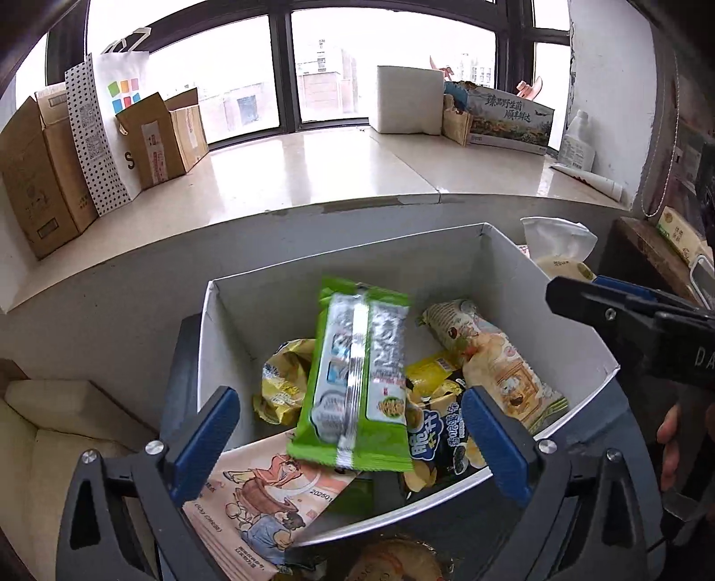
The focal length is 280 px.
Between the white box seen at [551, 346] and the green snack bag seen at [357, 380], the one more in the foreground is the green snack bag.
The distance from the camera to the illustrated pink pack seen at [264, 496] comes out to 10cm.
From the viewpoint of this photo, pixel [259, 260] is 32cm away.
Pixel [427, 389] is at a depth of 24cm.
